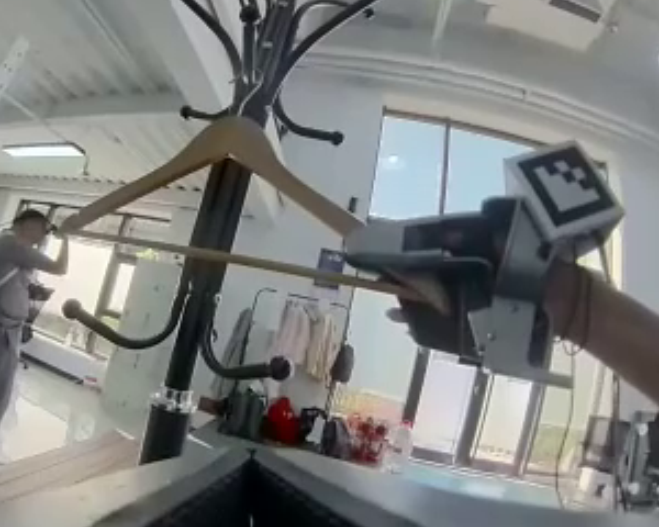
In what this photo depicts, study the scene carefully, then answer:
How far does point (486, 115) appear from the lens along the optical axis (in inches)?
175.75

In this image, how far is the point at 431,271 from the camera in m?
0.239

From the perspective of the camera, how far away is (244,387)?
10.670ft

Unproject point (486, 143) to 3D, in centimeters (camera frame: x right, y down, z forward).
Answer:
(227.3, -168.9, 462.4)

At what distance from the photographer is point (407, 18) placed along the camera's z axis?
425.0 cm

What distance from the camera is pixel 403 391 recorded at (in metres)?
3.740

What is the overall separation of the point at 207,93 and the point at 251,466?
2.191m

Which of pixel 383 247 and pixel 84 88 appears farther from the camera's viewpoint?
pixel 84 88

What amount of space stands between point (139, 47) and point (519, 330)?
2.581m

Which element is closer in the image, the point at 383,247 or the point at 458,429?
the point at 383,247

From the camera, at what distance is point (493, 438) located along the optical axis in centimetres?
377.4

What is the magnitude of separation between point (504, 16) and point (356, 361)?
15.305 feet

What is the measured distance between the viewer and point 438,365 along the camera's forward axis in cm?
392.3

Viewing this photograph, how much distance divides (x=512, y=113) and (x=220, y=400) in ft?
17.632

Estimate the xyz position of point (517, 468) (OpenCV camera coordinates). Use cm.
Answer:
(249.9, 250.1, 368.4)

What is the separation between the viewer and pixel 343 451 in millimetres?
3019

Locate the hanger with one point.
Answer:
(220,148)

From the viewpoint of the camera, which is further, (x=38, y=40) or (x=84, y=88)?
(x=84, y=88)
